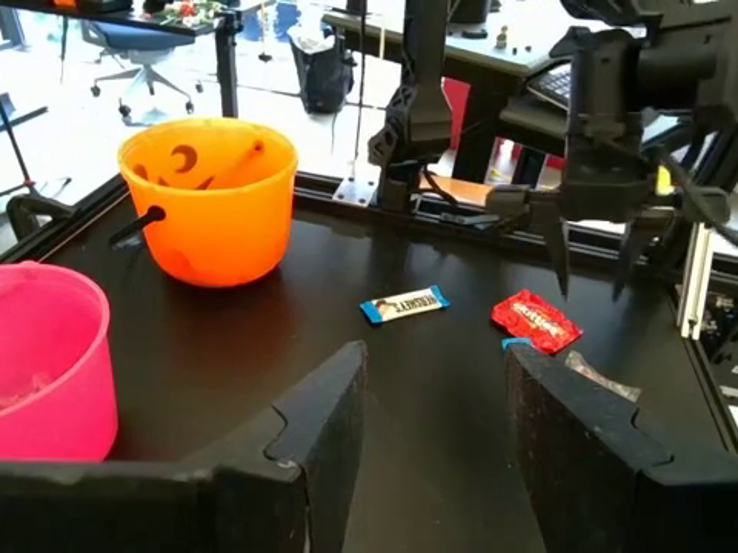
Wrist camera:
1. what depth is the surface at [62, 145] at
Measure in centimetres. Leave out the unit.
259.0
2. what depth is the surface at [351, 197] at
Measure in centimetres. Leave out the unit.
68.5
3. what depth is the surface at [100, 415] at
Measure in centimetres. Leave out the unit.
35.0
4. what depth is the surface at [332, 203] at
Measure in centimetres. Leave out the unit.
67.8
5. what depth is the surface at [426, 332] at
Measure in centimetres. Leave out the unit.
51.8
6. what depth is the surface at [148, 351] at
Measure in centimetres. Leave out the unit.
46.3
